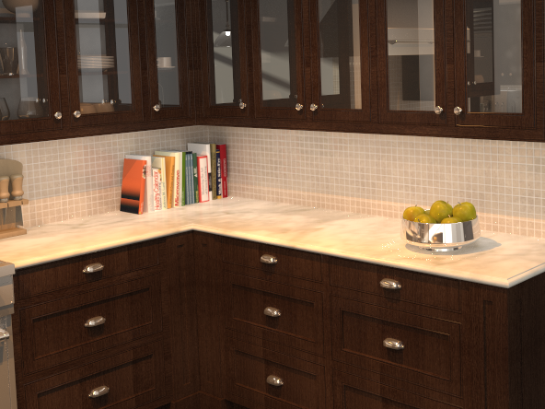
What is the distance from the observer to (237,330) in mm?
3803

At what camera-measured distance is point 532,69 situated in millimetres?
2843

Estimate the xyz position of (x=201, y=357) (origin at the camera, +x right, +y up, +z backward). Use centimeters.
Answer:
(-33, -72, -402)

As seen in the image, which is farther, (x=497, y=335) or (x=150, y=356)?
(x=150, y=356)

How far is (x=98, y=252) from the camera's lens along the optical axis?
11.8ft

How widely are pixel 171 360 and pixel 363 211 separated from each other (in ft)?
3.71

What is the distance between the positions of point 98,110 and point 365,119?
1.28m

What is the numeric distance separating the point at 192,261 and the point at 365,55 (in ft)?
4.26

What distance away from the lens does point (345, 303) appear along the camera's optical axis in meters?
3.28

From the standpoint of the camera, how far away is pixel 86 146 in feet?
13.7

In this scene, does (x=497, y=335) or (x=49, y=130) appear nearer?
(x=497, y=335)

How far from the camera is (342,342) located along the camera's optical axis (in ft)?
10.9

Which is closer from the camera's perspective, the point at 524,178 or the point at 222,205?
the point at 524,178

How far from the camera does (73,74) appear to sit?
12.3ft

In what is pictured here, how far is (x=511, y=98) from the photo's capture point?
2931 mm

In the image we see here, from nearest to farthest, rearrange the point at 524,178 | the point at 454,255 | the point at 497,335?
the point at 497,335
the point at 454,255
the point at 524,178

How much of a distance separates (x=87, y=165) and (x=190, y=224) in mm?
678

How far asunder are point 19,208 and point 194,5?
1.31 meters

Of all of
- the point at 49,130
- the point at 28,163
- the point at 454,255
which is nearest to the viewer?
the point at 454,255

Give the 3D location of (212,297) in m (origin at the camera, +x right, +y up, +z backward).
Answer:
(-0.28, -0.43, -3.89)

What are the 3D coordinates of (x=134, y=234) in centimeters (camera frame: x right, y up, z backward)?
(-61, -13, -373)

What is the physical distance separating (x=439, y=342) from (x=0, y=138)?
201 cm

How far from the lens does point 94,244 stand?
3.57 meters
